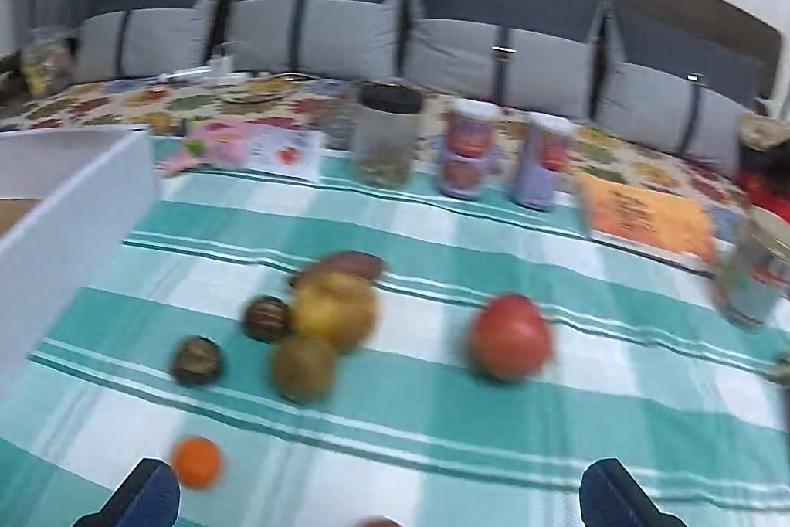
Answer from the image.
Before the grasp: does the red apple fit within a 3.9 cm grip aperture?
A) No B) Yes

A)

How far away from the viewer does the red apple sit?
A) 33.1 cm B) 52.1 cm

A)

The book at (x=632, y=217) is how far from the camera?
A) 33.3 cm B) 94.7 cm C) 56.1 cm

C)

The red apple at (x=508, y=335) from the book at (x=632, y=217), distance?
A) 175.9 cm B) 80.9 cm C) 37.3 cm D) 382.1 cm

C)

